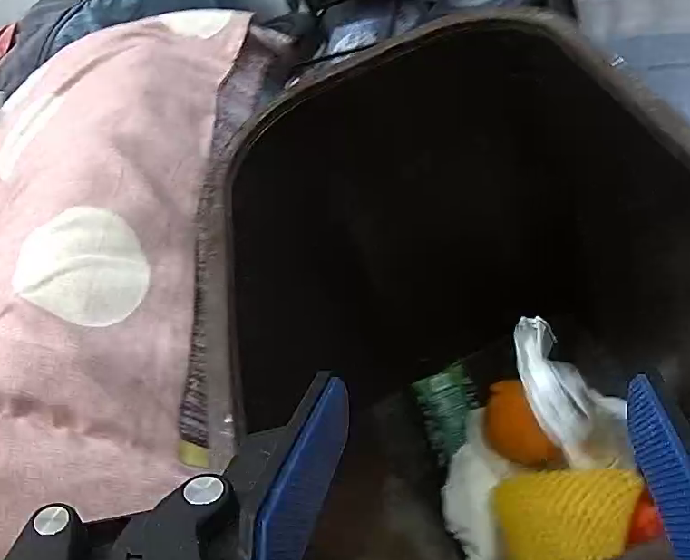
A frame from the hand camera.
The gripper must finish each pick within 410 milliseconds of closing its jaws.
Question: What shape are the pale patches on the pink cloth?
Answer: Rounded, like petals or ovals

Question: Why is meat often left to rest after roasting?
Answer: So it keeps more of its juices

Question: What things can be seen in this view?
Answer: Dark bin, pink patterned cloth, blue-padded gripper, white wads, orange item, yellow textured item, green wrapper

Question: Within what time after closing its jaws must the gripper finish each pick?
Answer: It must finish each pick within 410 milliseconds.

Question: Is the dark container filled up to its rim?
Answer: No, it's mostly empty.

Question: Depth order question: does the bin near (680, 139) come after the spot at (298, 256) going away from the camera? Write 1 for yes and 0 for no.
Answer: 0

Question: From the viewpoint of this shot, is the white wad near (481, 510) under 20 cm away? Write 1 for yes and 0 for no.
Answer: 0

